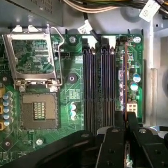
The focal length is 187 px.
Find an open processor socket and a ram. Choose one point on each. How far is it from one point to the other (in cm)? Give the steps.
Open processor socket: at (37, 109), depth ~ 21.1 cm
Ram: at (124, 81), depth ~ 20.5 cm
Offset in the image plane ~ 10.4 cm
Depth offset = 21.1 - 20.5 = 0.6 cm
Distance = sqrt(offset in the image plane**2 + depth offset**2) = sqrt(10.4**2 + 0.6**2) = 10.4 cm
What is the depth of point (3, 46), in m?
0.204
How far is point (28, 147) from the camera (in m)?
0.214
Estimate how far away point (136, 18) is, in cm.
22.0
